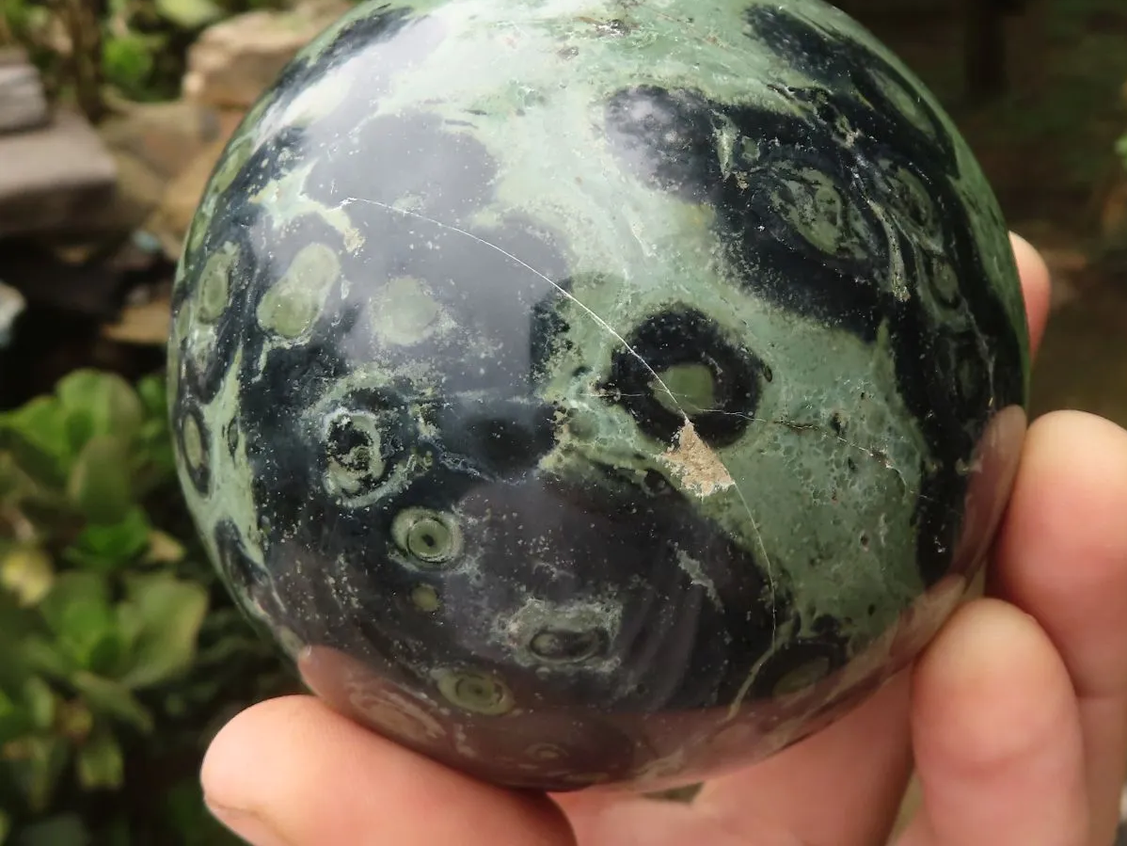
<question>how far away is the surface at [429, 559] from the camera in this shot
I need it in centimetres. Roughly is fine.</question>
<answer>~16 cm</answer>
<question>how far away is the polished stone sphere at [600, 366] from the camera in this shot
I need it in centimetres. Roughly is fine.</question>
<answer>~15 cm</answer>
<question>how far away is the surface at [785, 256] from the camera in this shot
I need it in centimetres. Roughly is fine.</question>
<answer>~16 cm</answer>
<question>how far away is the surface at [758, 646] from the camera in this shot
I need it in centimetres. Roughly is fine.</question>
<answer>~16 cm</answer>
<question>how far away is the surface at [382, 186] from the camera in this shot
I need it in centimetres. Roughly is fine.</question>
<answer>~16 cm</answer>
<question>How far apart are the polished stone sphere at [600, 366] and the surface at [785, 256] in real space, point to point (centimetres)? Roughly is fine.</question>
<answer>~2 cm</answer>
